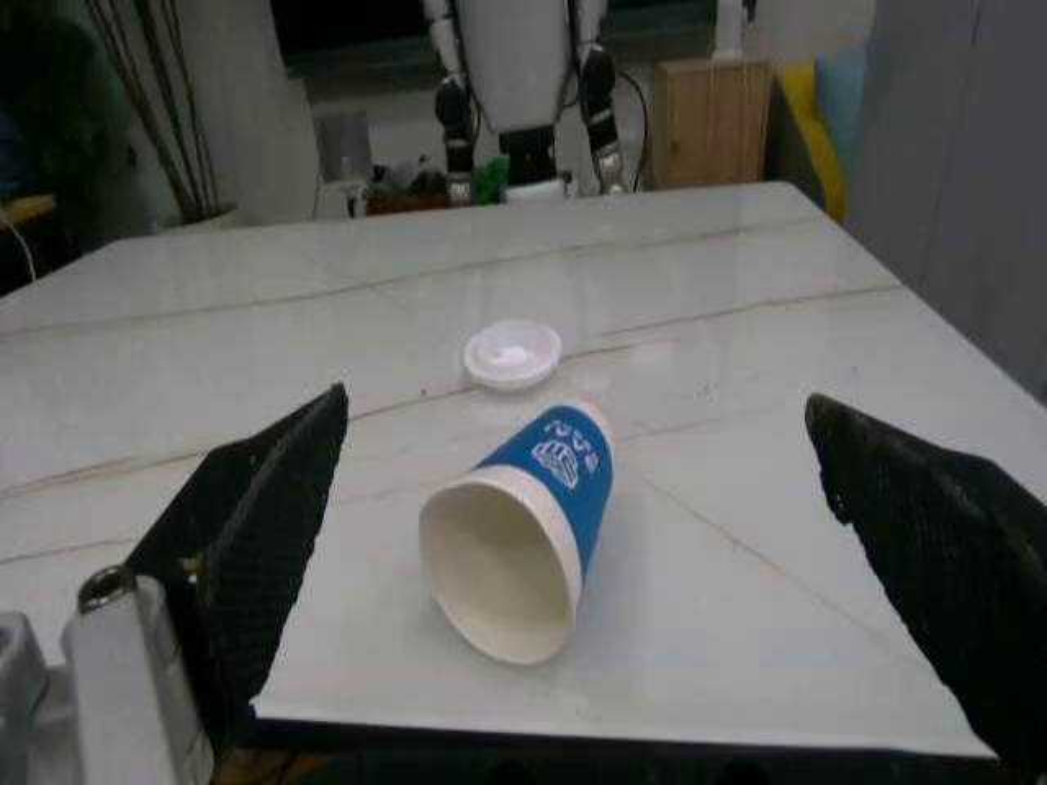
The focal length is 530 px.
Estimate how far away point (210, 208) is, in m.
2.56
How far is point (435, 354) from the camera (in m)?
0.55
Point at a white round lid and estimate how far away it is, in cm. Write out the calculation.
Position in the image: (514, 350)
Endpoints: (463, 355), (560, 355)
Size in pixels = 560 - 463 = 97 px
Actual size ~ 9.4 cm
Distance from the camera = focal length * actual size / size in pixels = 530 * 9.4 / 97 = 51.4 cm
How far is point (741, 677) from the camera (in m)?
0.26
